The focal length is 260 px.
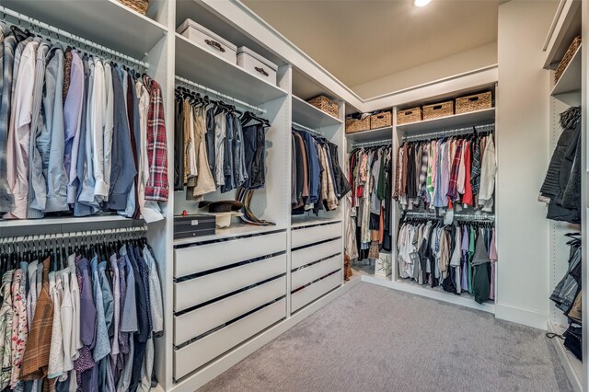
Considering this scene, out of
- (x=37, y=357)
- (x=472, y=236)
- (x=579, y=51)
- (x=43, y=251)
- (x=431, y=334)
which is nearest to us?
(x=37, y=357)

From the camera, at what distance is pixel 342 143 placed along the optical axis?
2953 millimetres

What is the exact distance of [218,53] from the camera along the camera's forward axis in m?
1.69

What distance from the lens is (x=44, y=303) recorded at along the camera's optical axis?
108 cm

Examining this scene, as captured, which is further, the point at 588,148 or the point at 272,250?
the point at 272,250

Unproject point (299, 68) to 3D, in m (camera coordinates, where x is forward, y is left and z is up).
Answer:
(2.25, -0.04, 1.11)

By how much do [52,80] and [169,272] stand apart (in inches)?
39.7

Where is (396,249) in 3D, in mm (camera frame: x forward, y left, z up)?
(3008, -1188, -629)

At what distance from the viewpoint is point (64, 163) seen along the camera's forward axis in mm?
1096

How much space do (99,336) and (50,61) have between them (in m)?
1.23

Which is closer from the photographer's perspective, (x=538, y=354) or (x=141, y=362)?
(x=141, y=362)

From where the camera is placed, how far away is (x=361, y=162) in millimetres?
3182

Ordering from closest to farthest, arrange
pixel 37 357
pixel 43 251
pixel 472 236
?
pixel 37 357, pixel 43 251, pixel 472 236

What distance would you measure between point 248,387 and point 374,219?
2224mm

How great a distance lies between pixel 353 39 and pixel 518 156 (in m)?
1.99

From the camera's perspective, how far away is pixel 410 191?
9.16 ft

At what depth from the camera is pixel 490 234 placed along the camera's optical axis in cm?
246

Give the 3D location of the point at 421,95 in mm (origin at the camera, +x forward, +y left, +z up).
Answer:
(2727, -1350, 1068)

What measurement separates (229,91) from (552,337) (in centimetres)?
315

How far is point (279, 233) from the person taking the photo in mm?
2070

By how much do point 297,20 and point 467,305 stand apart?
3.31 meters

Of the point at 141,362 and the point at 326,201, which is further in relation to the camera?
the point at 326,201

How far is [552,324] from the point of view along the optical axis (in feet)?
6.66
